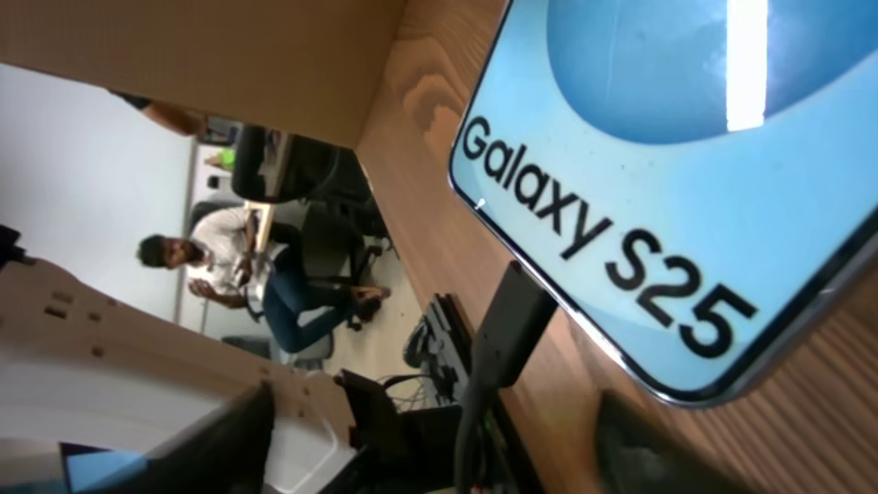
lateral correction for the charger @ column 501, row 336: Right.
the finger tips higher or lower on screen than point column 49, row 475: Higher.
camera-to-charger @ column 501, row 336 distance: 9 cm.
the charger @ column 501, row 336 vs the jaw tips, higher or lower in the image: Higher.
